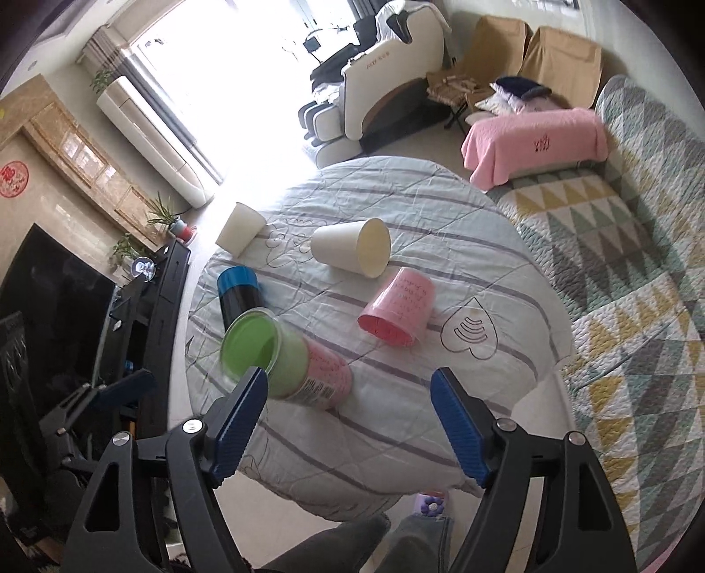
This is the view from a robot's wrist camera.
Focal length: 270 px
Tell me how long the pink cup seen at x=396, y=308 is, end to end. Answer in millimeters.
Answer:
83
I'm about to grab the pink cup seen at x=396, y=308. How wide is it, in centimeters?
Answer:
5.6
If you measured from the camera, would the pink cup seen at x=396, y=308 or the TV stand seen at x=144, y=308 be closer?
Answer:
pink cup
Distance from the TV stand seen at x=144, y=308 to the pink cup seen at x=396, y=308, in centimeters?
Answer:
182.5
